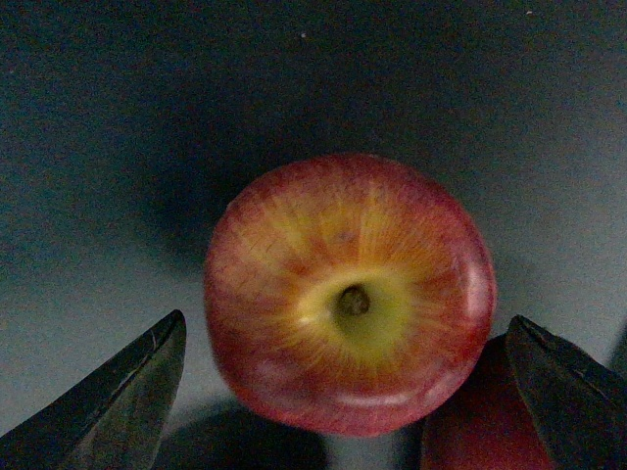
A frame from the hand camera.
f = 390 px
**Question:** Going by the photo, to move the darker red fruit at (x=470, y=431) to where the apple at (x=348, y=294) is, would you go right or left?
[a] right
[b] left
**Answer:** b

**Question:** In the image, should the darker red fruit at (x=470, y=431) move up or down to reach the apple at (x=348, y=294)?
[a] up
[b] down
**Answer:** a

